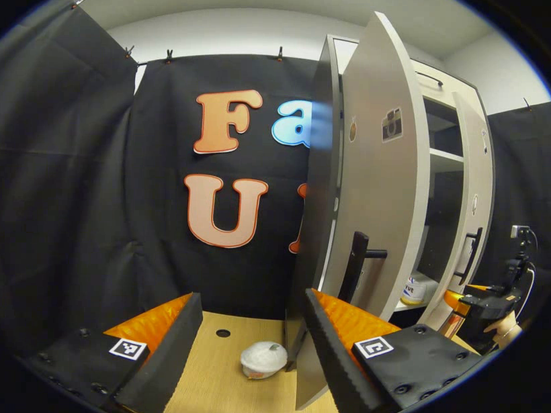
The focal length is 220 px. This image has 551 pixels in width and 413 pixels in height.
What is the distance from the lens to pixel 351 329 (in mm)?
91

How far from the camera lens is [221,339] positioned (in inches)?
26.73

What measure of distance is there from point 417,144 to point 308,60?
1.00 metres

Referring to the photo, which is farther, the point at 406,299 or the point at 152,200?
the point at 152,200

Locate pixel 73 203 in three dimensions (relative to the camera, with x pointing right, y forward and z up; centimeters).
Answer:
(-64.4, 46.4, -0.1)

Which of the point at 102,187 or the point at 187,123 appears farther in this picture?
the point at 187,123

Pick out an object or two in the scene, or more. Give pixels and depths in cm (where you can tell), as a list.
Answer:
- shoe (416, 288): 45.5 cm
- bench (225, 395)
- cabinet (447, 154)

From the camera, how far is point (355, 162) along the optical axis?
0.34 m

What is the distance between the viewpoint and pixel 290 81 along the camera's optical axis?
2.688 ft

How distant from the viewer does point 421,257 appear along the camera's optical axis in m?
0.74

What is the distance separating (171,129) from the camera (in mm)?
798

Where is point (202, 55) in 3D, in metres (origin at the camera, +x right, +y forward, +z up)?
(-0.347, 0.793, 0.879)

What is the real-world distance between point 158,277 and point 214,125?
31.71 inches

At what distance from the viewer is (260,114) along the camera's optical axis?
80.8cm

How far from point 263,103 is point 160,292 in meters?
1.08

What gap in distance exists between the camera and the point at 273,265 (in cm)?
87.3

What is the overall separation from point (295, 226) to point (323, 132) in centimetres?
45.9

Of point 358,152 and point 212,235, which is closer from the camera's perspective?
point 358,152
